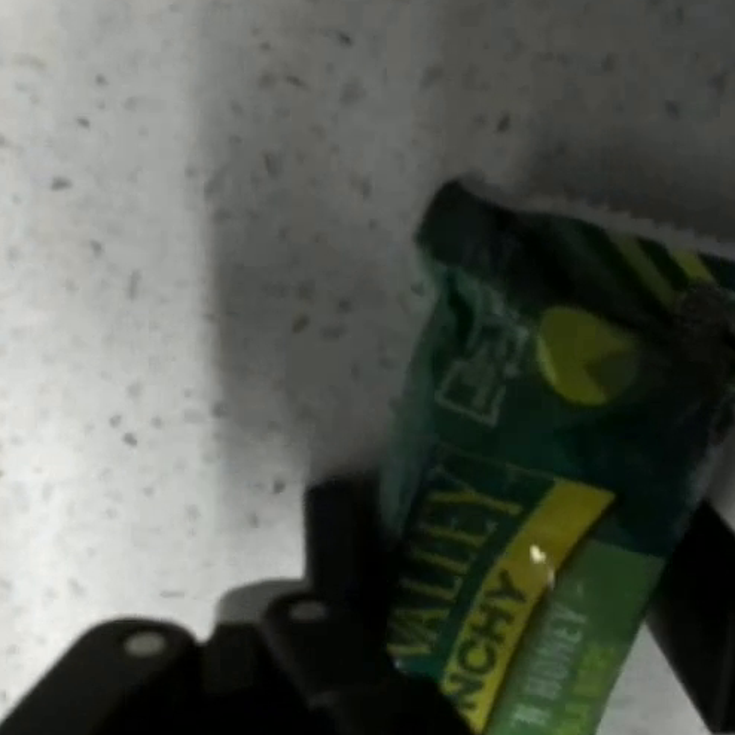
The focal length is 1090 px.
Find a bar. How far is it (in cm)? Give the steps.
Location: (531, 503)
Edges: (398, 401), (679, 541)
Apparent size = sqrt((679 - 398)^2 + (541 - 401)^2) = 314 px
True size: about 4.1 cm
Distance from the camera = focal length * true size / apparent size = 1090 * 4.1 / 314 = 14.2 cm
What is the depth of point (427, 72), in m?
0.15
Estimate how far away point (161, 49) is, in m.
0.15
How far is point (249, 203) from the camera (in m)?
0.15
